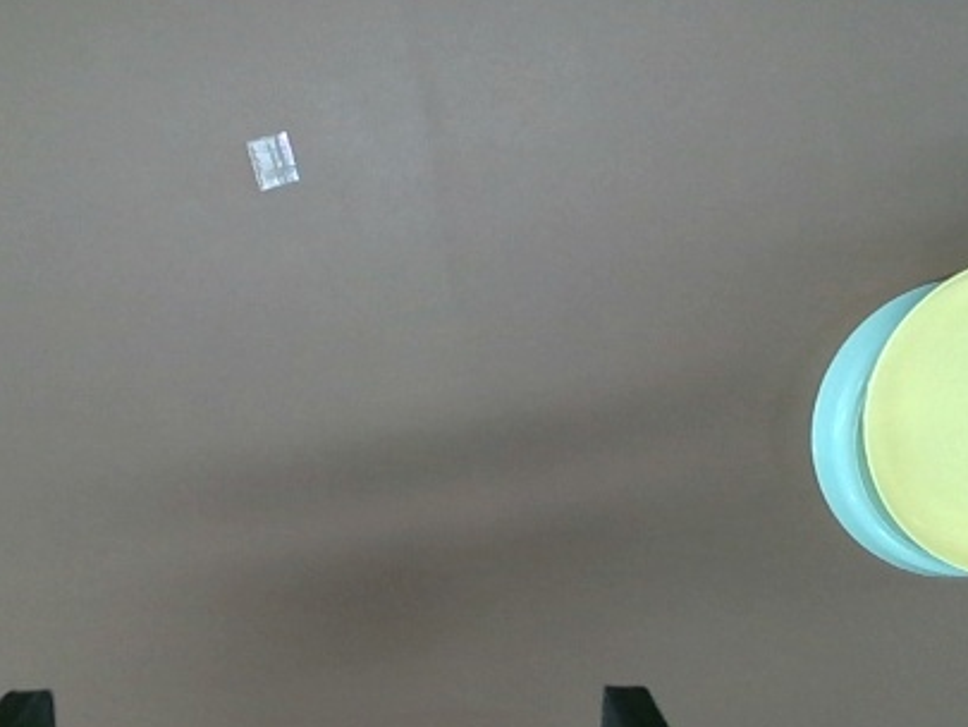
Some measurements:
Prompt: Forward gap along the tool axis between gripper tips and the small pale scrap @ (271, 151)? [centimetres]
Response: About 38.2 centimetres.

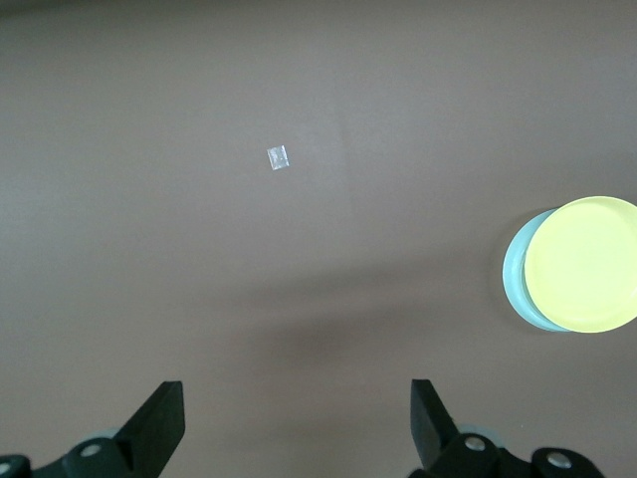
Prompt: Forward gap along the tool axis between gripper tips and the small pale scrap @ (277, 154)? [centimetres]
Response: About 38.1 centimetres.

